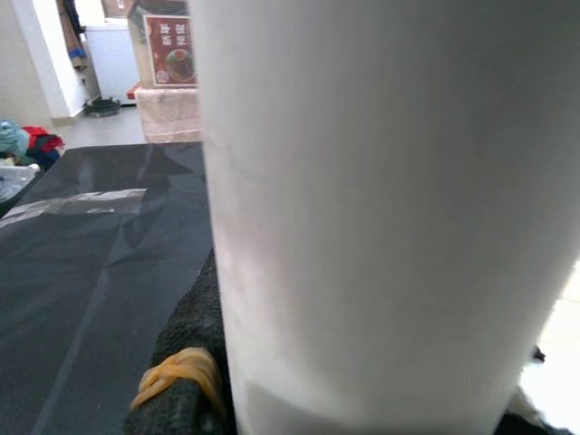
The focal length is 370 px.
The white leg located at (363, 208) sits 5.3 cm from the camera.
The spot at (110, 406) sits 23.5 cm from the camera.
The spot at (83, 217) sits 43.7 cm from the camera.
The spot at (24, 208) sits 45.8 cm from the camera.
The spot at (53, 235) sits 40.4 cm from the camera.
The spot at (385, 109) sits 5.0 cm from the camera.
